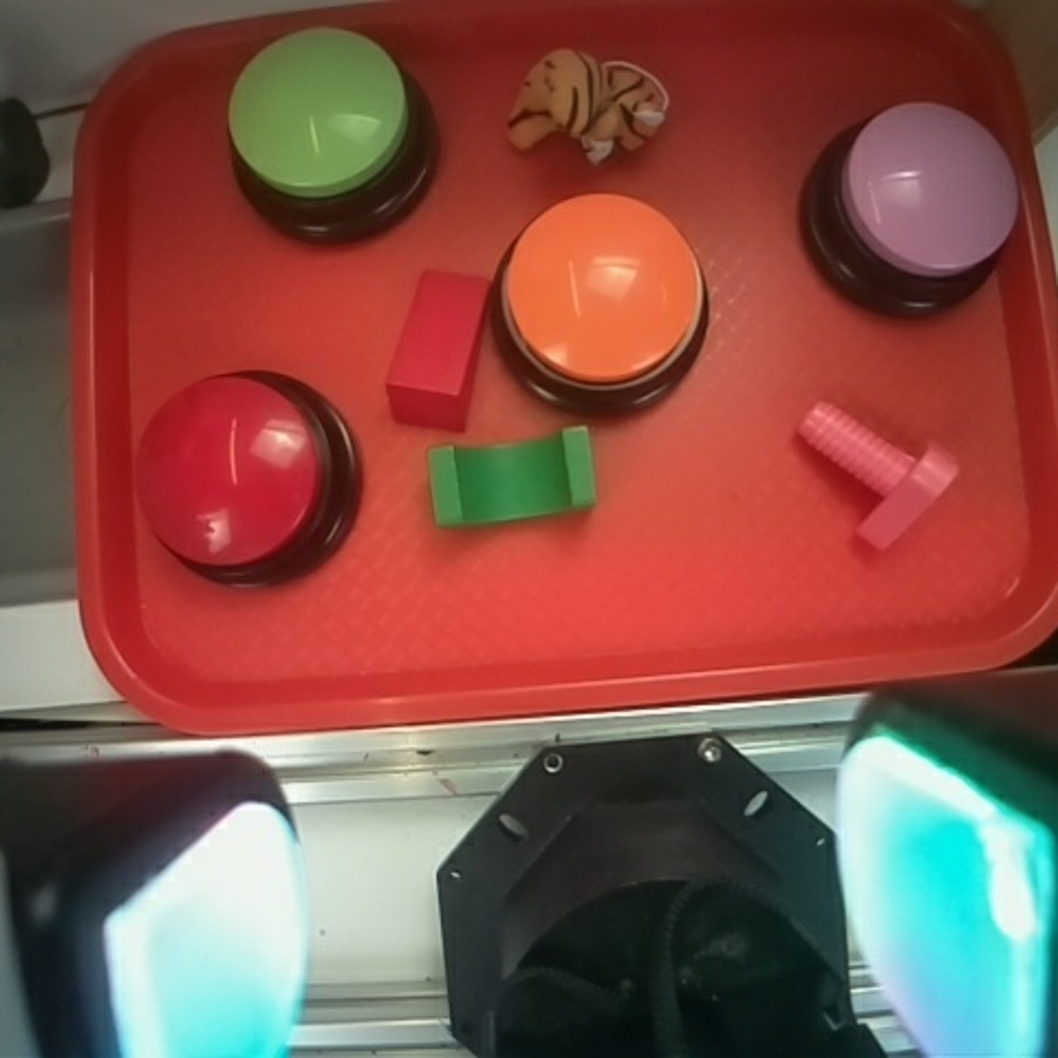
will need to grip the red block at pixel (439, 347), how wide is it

3 cm

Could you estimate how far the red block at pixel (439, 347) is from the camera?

29 cm

